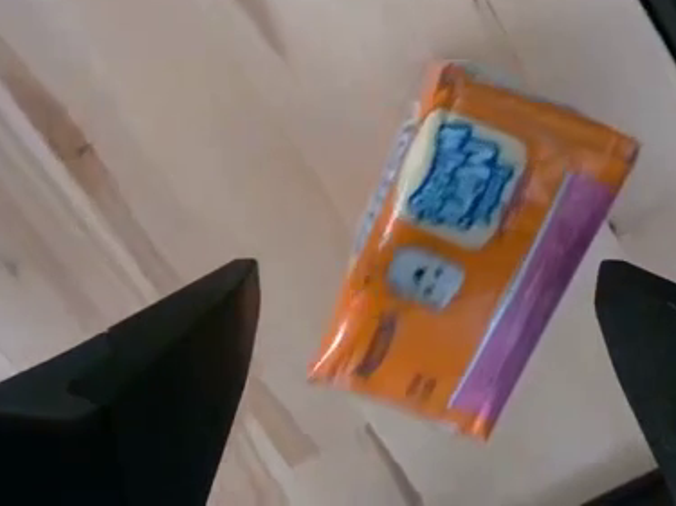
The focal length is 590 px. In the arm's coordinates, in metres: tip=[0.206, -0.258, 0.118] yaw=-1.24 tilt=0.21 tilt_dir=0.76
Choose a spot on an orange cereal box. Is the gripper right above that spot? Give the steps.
Orange cereal box: at (509, 170)
Where the gripper would land: (436, 280)
Error right in the picture ≈ 0.013 m
Error up in the picture ≈ 0.022 m
Picture right, in the arm's axes = (cos(yaw), sin(yaw)) = (cos(-1.24), sin(-1.24)) = (0.325, -0.946)
Picture up, in the arm's axes = (-sin(yaw), cos(yaw)) = (0.946, 0.325)
Move = error right × picture right + error up × picture up = 0.013 × (0.325, -0.946) + 0.022 × (0.946, 0.325) = (0.025, -0.005) m
Target = tip + move = (0.206, -0.258) + (0.025, -0.005) = (0.231, -0.263) m
Length of the move = √(0.025² + (-0.005)²) = 0.025 m
Lined up (within 0.02 m)? 0.025 ≥ 0.02, so no
